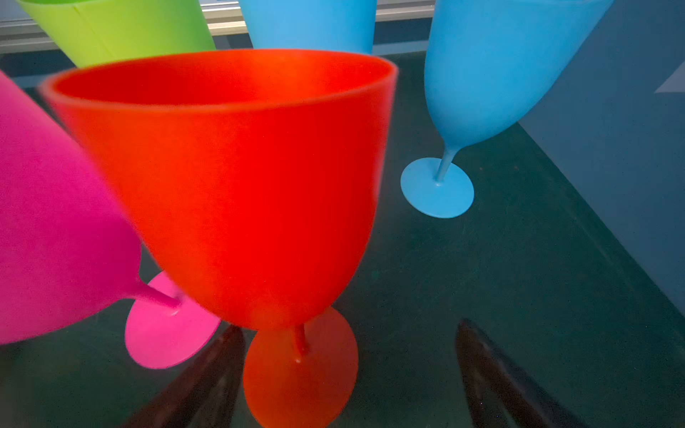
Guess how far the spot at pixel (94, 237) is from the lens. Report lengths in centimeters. The camera is 9.8 cm from the spot at pixel (94, 237).
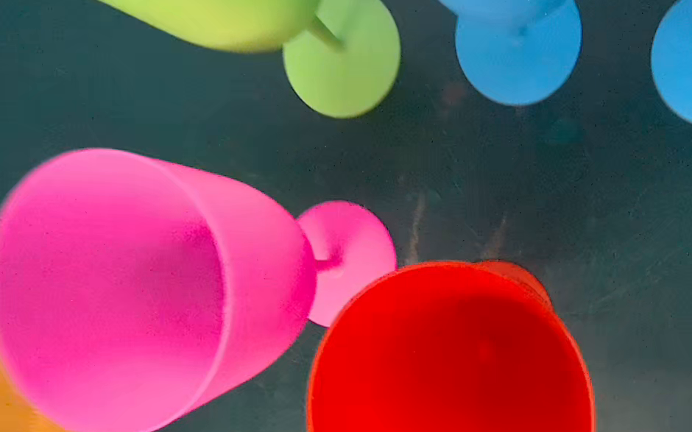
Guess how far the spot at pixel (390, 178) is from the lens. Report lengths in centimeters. The camera is 31.8 cm from the spot at pixel (390, 178).
